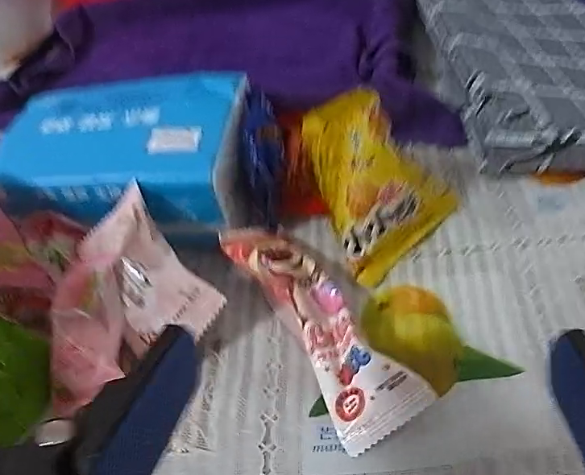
**closer one? point (272,185) / point (210,449)**
Point (210,449).

**Now find how far point (126,344) is from point (272,185). Measure in m.**
0.104 meters.

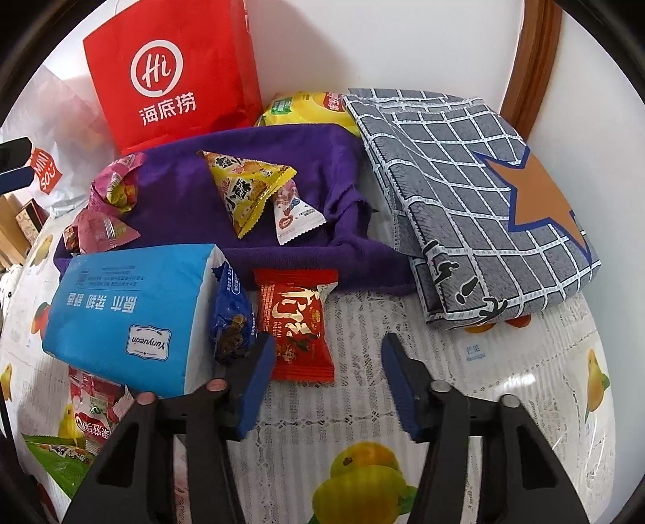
**closer one? point (370,102) / point (134,289)**
Point (134,289).

**Now find how far point (458,384) is from point (134,289). Measure in m.**
0.204 meters.

